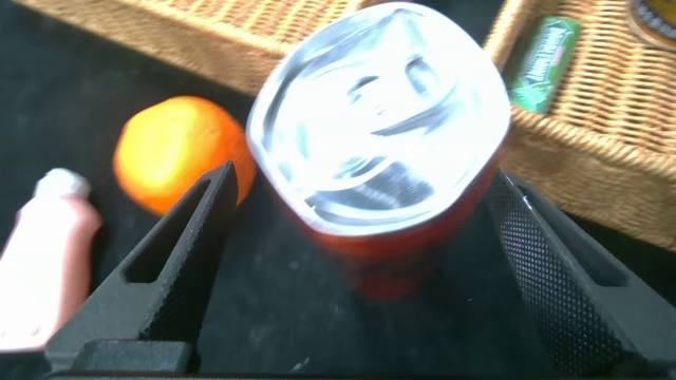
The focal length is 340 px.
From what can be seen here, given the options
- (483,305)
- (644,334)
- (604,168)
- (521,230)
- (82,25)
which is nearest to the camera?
(644,334)

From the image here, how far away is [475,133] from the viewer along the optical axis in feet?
0.23

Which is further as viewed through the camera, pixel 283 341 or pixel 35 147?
pixel 35 147

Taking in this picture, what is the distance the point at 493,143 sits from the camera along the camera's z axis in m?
0.07

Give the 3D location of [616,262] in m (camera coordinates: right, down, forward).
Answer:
(0.066, 0.016, 0.080)

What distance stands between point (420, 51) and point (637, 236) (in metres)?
0.19

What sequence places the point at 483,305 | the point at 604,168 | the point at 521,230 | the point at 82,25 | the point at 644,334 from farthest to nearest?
the point at 82,25 → the point at 483,305 → the point at 604,168 → the point at 521,230 → the point at 644,334

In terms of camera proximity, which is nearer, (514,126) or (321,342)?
(514,126)

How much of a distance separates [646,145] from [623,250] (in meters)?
0.07

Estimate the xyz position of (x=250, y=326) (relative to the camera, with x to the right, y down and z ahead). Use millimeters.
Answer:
(-51, 79, 204)

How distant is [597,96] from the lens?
0.703 ft

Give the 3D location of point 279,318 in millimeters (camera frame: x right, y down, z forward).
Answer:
(-33, 74, 203)

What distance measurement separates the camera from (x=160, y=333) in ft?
0.24

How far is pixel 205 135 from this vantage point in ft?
0.59

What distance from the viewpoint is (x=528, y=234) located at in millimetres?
94

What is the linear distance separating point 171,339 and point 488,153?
8.2cm

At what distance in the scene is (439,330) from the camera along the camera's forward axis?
18.7cm

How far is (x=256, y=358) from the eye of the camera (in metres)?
0.20

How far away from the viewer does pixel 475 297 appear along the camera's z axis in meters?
0.19

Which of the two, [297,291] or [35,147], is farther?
[35,147]

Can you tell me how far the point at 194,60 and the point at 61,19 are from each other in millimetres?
191

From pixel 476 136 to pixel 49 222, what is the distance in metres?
0.26

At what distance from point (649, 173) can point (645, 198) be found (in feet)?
0.09
